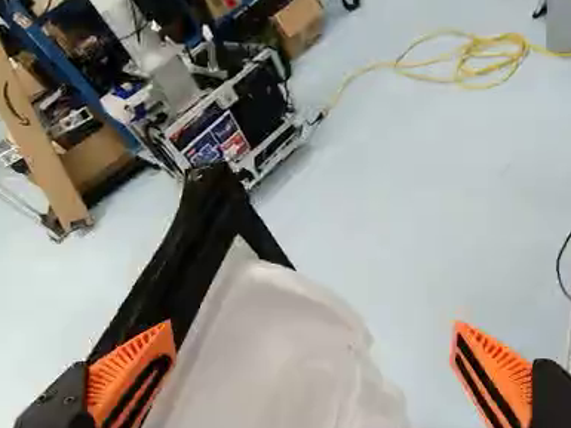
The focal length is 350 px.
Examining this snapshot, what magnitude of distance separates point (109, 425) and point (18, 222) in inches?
113.68

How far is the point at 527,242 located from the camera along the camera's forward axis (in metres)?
0.97

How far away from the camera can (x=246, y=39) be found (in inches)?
88.68

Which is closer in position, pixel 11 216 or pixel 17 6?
pixel 17 6

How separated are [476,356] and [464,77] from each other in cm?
173.4

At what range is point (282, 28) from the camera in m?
2.27

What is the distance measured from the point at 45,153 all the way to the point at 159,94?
0.82 m

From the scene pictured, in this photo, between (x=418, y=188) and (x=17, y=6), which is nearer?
(x=418, y=188)

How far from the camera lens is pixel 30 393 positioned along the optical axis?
4.397 ft

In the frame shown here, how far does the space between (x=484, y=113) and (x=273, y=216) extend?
926mm

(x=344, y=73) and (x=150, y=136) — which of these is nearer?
(x=150, y=136)

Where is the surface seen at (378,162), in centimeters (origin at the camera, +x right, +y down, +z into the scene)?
(38.1, -20.6, 144.4)

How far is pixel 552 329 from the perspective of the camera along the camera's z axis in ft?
2.59

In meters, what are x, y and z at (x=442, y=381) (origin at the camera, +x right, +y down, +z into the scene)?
(0.383, 0.407, 0.797)

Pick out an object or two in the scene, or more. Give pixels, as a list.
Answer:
- yellow cable [473, 61]

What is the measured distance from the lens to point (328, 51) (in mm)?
2288

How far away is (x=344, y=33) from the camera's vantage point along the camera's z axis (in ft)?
7.76

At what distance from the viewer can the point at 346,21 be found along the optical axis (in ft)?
8.13
